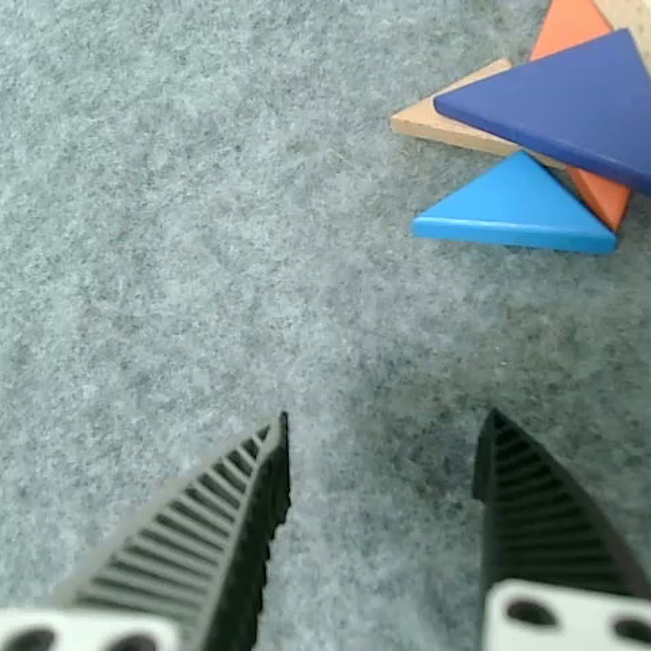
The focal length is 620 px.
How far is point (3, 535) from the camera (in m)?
0.168
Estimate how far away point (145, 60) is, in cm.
19.5
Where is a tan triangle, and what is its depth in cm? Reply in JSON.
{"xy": [419, 121], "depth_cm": 15.3}
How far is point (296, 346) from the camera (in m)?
0.156
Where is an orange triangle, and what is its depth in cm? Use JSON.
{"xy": [563, 34], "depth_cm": 14.4}
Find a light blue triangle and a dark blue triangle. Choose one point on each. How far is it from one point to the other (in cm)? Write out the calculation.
Light blue triangle: pixel (516, 204), depth ≈ 13.6 cm
Dark blue triangle: pixel (585, 105), depth ≈ 13.3 cm
Offset across the image ≈ 2.5 cm
Depth offset = 13.6 − 13.3 = 0.3 cm
Straight-line distance = √(offset across the image² + depth offset²) = √(2.5² + 0.3²) = 2.5 cm
